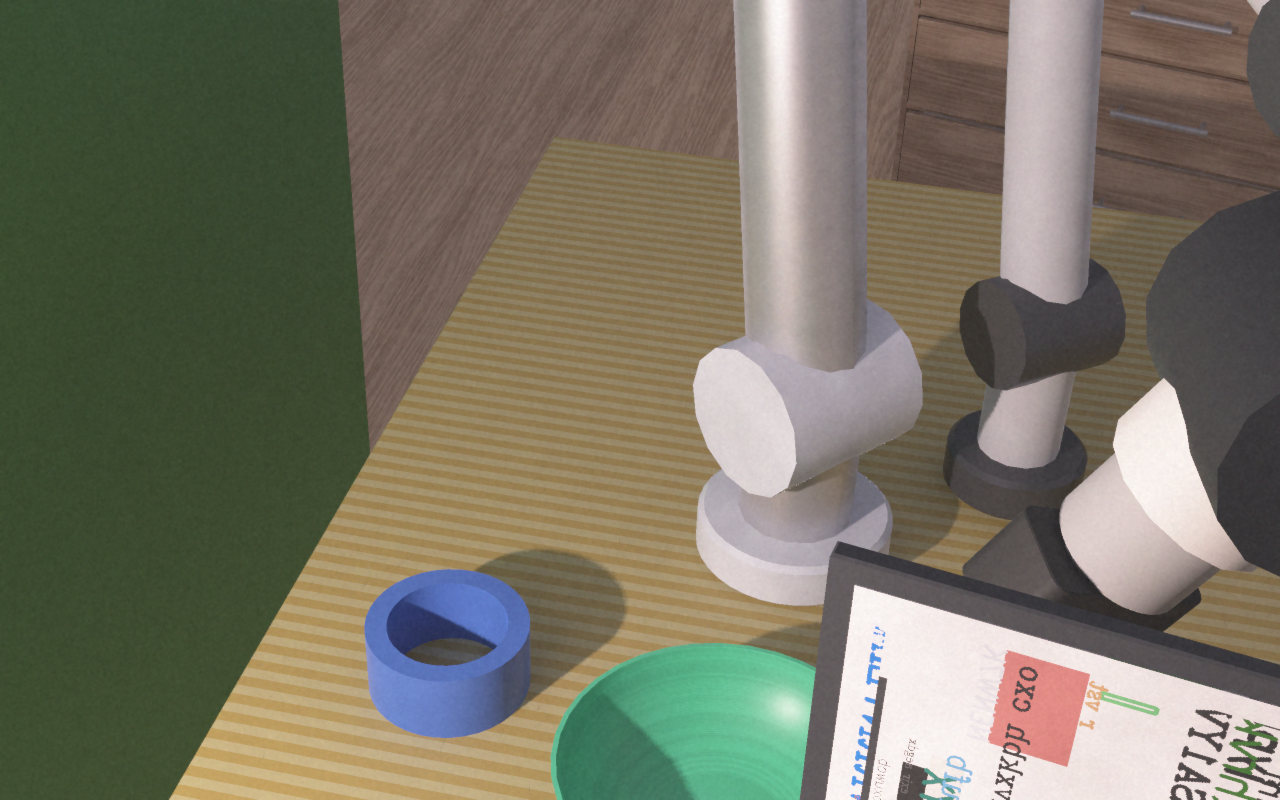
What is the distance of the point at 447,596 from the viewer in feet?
3.729

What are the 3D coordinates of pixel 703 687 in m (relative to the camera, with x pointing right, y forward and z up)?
(0.039, 1.082, -0.177)

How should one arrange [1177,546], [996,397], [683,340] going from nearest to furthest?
1. [1177,546]
2. [996,397]
3. [683,340]

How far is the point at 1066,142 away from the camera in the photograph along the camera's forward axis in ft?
3.772

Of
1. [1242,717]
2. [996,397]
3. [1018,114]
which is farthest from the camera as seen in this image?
[996,397]

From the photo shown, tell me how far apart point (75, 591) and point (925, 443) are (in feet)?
2.199

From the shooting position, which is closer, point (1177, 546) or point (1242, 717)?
point (1242, 717)

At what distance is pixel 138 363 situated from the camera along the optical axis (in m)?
1.420

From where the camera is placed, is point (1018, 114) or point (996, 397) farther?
point (996, 397)

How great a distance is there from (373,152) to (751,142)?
89.06 inches

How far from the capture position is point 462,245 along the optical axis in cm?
297.2

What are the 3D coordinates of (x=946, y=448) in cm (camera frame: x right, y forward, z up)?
(22.7, 130.5, -3.6)

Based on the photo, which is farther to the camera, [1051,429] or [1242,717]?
[1051,429]

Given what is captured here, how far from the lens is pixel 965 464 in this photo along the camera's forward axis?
127.6 centimetres

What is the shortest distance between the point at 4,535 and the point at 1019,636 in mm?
920

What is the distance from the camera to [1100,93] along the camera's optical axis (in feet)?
8.503

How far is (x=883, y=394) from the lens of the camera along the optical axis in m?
1.141

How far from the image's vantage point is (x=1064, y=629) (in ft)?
1.698

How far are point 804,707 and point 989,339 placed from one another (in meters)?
0.312

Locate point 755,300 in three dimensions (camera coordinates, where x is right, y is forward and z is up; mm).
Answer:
(73, 1115, 63)

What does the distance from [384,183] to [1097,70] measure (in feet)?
7.024

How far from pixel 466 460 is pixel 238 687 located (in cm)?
27.3

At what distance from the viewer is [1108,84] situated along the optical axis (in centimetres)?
257.9
